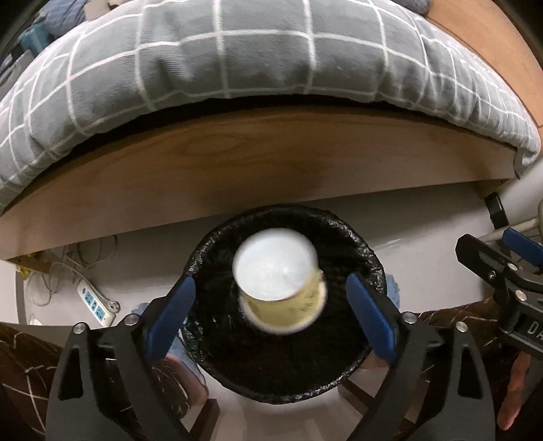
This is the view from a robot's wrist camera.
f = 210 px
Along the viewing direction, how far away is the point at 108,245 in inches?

approximately 19.8 inches

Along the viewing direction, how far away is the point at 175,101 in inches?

approximately 3.9 inches

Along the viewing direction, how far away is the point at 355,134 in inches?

approximately 6.8 inches

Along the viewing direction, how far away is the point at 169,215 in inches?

approximately 10.3 inches

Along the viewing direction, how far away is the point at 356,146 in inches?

approximately 7.5 inches

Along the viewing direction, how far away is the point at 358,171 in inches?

approximately 9.6 inches

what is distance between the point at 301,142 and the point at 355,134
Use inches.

approximately 2.1 inches

